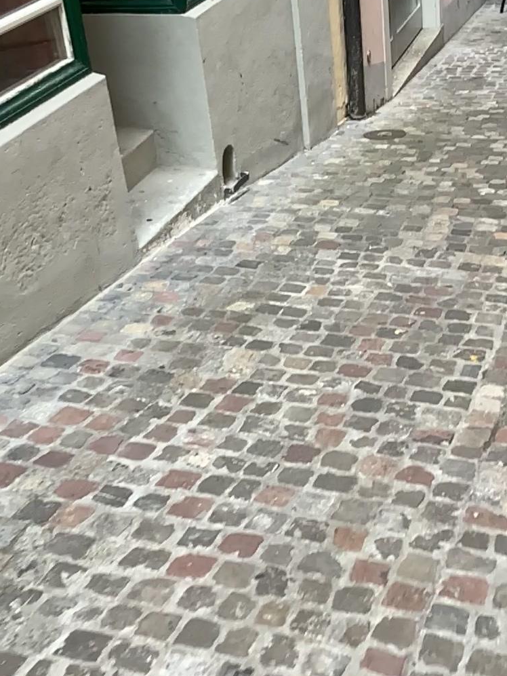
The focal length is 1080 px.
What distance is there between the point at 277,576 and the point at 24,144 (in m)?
1.77

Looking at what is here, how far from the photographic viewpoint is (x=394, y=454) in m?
2.88

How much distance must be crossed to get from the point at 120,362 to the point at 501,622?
163cm

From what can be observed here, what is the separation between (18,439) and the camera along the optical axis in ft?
9.99

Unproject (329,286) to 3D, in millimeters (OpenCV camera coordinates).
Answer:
(278, -191, 3985)

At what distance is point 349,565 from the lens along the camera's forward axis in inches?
96.5

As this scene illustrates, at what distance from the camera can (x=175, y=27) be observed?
4773mm

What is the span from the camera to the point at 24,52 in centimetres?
376

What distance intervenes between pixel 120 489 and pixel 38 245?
1.16 m

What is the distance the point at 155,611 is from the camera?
7.67ft

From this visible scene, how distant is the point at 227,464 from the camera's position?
113 inches

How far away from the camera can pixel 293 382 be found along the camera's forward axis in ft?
10.8

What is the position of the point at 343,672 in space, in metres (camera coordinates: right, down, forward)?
(0.18, 0.66, 2.14)

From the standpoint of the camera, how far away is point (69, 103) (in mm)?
3796

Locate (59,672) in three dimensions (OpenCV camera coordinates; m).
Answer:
(-0.38, 0.66, 2.17)
